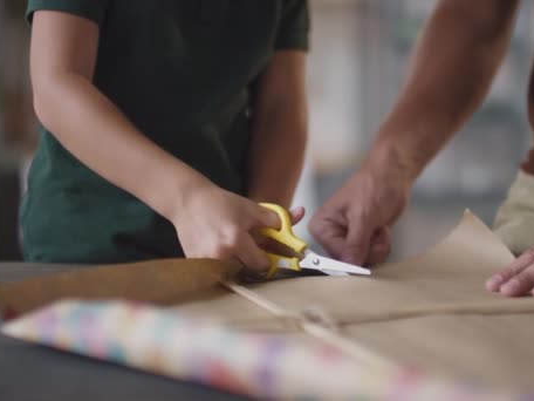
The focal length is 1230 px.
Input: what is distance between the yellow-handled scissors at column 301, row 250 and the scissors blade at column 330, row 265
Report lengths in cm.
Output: 3.2 centimetres.
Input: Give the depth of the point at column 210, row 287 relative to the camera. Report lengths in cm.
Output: 109.9 centimetres.
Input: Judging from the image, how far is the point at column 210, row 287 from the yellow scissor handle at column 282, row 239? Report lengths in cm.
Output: 11.7 centimetres.
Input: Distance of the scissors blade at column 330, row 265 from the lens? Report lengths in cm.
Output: 118.5 centimetres.
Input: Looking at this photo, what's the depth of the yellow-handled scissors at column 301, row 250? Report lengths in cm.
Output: 118.4 centimetres.
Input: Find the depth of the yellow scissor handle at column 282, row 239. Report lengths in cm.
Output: 118.9 centimetres.
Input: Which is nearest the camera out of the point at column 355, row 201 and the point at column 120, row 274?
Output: The point at column 120, row 274.
